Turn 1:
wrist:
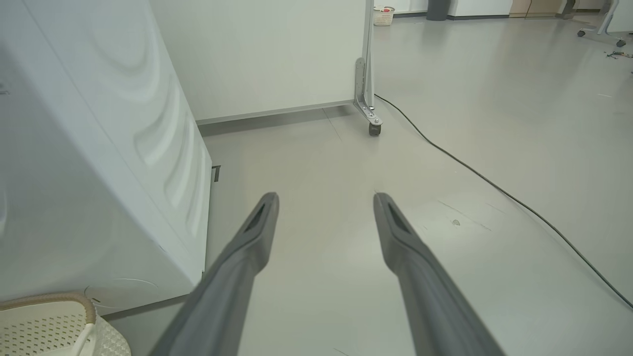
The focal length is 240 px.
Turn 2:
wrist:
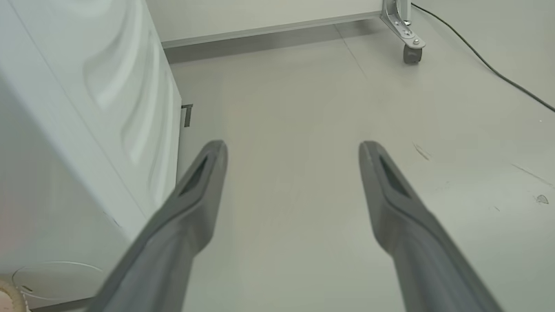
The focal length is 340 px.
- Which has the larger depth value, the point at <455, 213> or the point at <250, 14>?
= point at <250, 14>
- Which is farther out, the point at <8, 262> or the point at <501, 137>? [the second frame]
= point at <501, 137>
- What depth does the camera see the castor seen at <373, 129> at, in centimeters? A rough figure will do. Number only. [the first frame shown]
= 85
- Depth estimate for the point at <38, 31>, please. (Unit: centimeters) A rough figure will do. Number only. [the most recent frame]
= 27
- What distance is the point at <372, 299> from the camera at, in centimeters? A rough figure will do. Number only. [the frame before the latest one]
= 46
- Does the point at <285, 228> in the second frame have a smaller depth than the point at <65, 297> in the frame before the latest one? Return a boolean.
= false
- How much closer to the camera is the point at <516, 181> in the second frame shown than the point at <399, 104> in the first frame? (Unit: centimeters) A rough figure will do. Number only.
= 53
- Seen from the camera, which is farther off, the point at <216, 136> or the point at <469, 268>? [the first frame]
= point at <216, 136>
